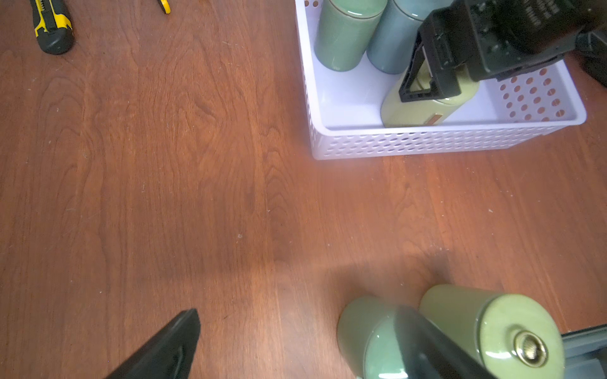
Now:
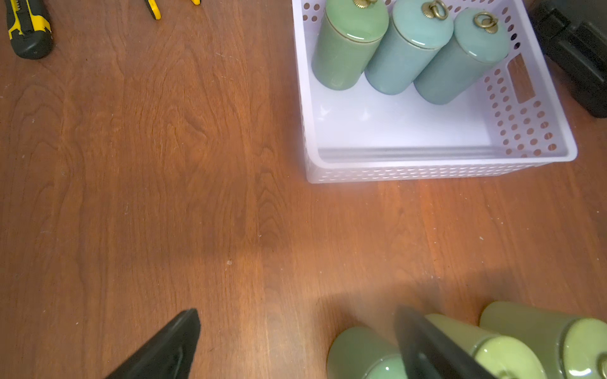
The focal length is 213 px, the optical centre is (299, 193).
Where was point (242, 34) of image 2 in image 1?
[246, 23]
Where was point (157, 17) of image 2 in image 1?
[167, 11]
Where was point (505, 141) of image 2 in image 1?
[512, 113]
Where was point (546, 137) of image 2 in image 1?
[554, 104]
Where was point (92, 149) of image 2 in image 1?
[111, 133]
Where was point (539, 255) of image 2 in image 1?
[552, 227]
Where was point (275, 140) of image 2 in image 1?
[280, 121]
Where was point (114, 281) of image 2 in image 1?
[133, 253]
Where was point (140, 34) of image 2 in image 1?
[152, 28]
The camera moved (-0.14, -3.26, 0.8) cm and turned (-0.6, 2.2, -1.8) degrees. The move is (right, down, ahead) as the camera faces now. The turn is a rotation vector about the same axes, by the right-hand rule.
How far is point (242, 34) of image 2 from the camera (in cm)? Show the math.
In image 1: (246, 23)
Lens distortion: small, but non-square pixels can throw off triangulation
Depth ≈ 32.0 cm
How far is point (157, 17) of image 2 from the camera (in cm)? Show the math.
In image 1: (167, 11)
Lens distortion: small, but non-square pixels can throw off triangulation
Depth ≈ 30.1 cm
